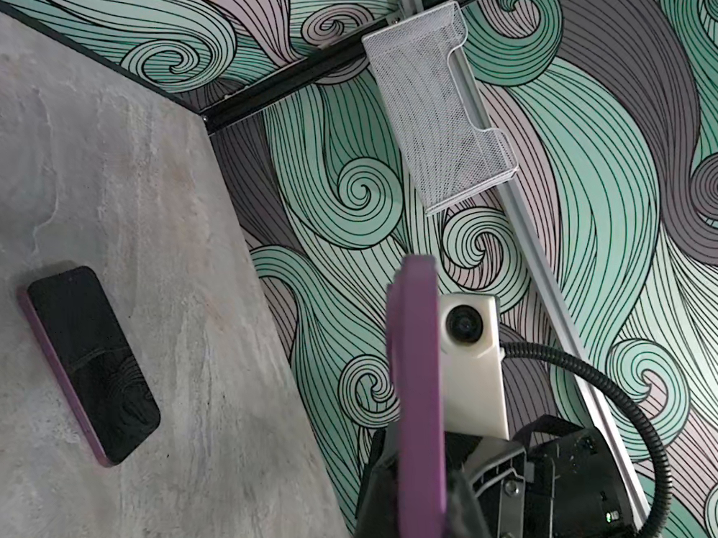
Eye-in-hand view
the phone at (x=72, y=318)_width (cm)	6.4
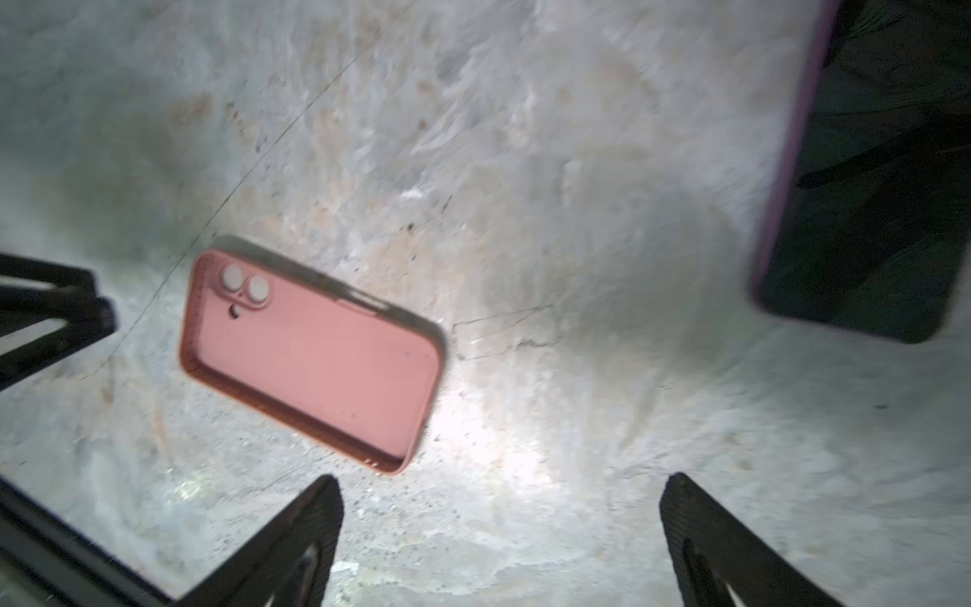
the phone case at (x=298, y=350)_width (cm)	7.5
